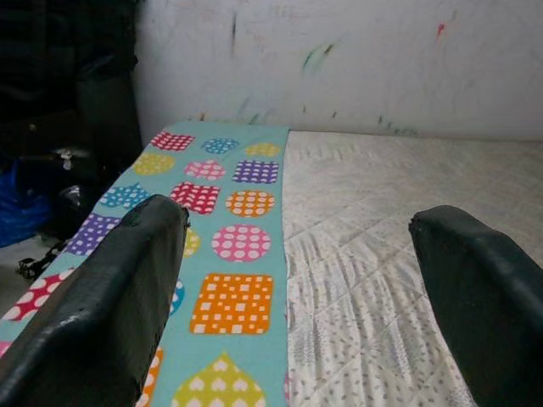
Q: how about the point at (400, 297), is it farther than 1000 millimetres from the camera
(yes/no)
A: No
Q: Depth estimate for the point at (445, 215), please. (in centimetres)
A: 9 centimetres
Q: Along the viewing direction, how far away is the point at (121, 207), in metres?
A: 0.85 metres
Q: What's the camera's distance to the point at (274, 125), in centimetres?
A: 137 centimetres
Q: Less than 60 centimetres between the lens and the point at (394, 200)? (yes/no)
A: No
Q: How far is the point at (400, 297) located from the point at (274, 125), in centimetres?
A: 90 centimetres
